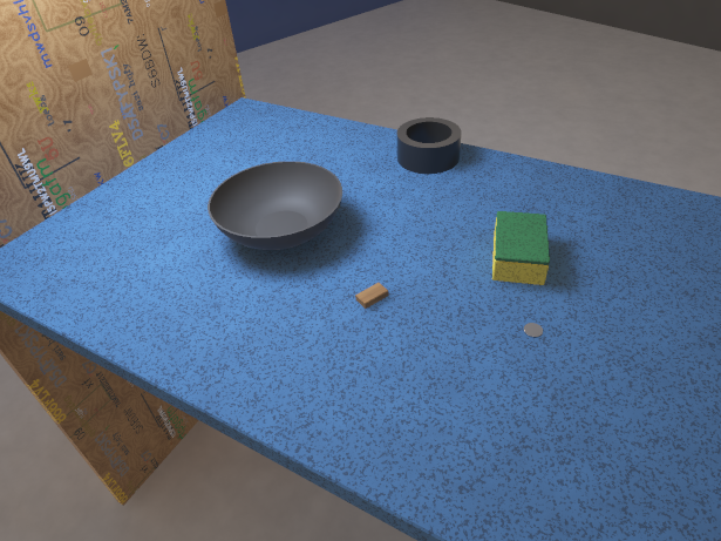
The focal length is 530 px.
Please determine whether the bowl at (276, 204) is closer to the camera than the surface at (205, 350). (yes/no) No.
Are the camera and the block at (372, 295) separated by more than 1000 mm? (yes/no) No.
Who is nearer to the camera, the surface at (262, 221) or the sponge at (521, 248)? sponge at (521, 248)
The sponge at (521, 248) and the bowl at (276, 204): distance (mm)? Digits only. 376
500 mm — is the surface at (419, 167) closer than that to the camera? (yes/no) No.
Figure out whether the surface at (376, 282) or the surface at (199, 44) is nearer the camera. surface at (376, 282)
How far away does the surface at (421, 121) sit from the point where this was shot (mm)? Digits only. 913
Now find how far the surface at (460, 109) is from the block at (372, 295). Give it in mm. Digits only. 2150
